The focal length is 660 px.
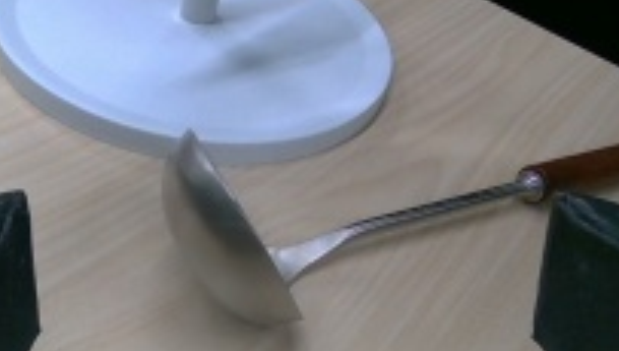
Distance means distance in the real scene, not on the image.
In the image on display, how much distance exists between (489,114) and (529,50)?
9.0cm

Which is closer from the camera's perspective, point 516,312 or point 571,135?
point 516,312

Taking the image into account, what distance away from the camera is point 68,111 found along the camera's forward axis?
10.45 inches

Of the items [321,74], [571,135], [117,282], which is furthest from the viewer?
[571,135]

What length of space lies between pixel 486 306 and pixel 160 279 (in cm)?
12.3

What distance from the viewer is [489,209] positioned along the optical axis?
302mm

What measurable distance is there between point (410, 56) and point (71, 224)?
0.228 meters

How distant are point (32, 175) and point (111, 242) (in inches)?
1.78

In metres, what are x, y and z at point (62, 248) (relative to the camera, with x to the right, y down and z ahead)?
(-0.087, 0.026, 0.222)

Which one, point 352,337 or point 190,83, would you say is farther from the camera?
point 190,83

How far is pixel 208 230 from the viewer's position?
0.609ft

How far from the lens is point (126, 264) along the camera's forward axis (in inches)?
8.88

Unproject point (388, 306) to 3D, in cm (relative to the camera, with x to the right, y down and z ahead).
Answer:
(2.8, 4.7, 24.4)

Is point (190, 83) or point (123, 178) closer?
point (123, 178)

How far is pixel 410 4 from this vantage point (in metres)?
0.438

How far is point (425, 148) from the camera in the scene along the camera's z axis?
32.4 centimetres

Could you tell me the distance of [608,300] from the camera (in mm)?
87

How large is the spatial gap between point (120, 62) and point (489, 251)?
180 millimetres

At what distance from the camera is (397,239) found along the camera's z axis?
0.272m

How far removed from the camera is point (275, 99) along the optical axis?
30.4 centimetres

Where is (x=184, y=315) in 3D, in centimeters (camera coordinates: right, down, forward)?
(-4.2, 4.7, 21.6)

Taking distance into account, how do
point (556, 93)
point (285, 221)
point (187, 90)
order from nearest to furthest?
point (285, 221), point (187, 90), point (556, 93)

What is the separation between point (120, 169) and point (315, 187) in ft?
0.268
